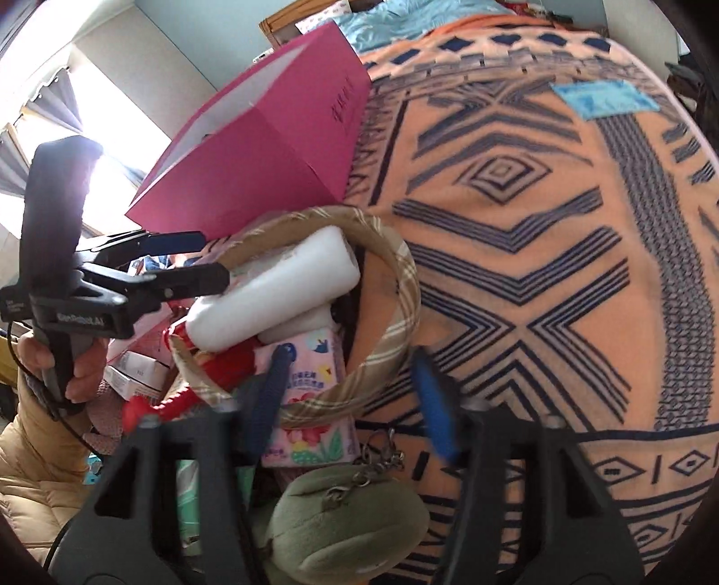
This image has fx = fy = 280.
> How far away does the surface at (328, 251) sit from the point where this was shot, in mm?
139mm from the camera.
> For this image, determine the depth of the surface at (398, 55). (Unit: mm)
Roughly 322mm from the viewpoint.
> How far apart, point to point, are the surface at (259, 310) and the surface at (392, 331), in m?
Best guess: 0.071m.
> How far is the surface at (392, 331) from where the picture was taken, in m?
About 0.115m.
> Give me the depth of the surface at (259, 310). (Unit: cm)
Looks like 14.1cm.
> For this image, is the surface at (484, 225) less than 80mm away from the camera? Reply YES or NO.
NO
